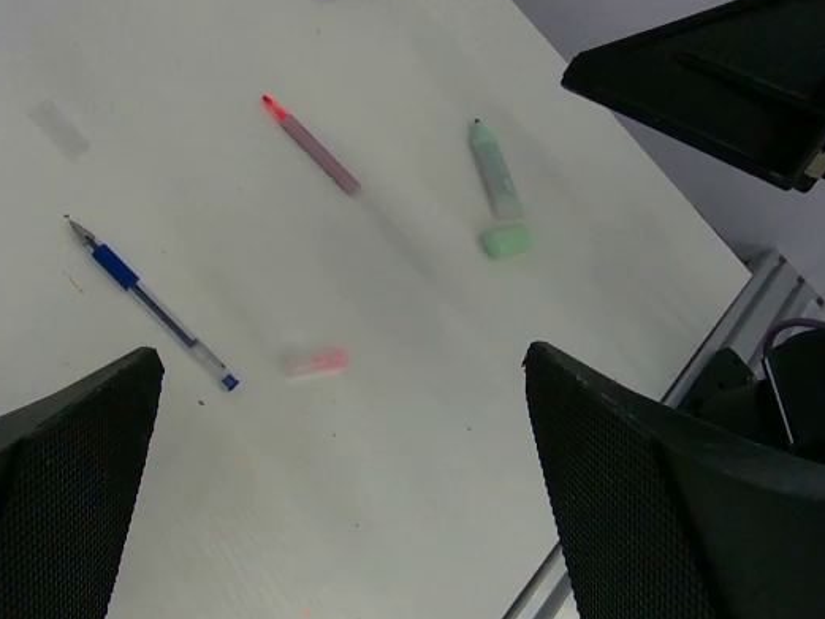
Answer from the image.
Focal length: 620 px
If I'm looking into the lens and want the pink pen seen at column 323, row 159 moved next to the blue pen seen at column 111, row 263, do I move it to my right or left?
right

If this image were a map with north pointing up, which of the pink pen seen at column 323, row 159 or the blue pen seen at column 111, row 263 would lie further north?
the pink pen

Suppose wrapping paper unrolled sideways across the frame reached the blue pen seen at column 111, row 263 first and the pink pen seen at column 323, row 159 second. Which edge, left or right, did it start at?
left

